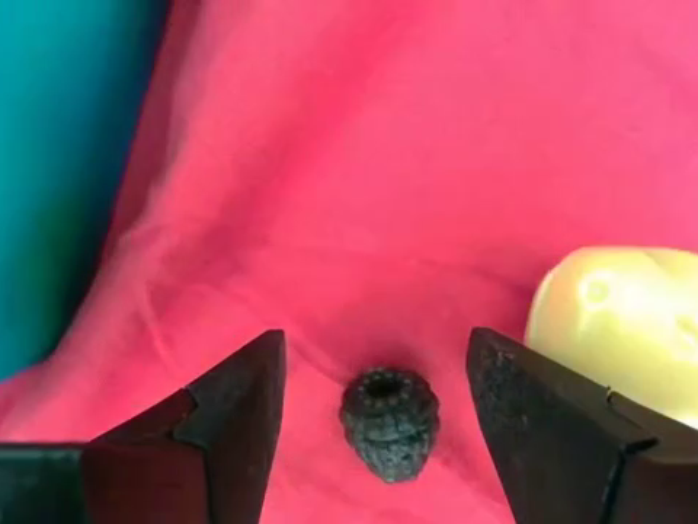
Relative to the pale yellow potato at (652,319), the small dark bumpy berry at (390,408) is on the left in the image.
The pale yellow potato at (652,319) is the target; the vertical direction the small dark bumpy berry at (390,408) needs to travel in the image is up.
